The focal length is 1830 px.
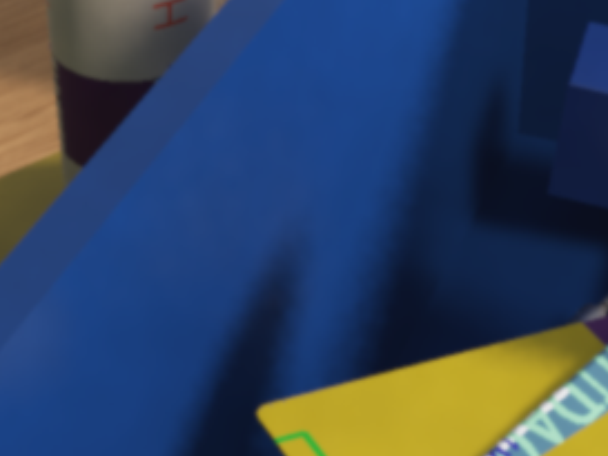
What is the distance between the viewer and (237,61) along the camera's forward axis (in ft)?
1.199

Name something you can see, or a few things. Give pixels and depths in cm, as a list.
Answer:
- card [464, 414]: 35.5 cm

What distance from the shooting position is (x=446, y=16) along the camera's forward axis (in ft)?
1.696

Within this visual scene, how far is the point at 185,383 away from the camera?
1.236 ft

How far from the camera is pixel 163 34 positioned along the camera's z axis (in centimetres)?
55.9

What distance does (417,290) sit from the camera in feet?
1.815

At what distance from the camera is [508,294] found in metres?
0.573

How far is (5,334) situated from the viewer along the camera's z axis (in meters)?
0.295

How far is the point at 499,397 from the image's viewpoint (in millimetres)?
360
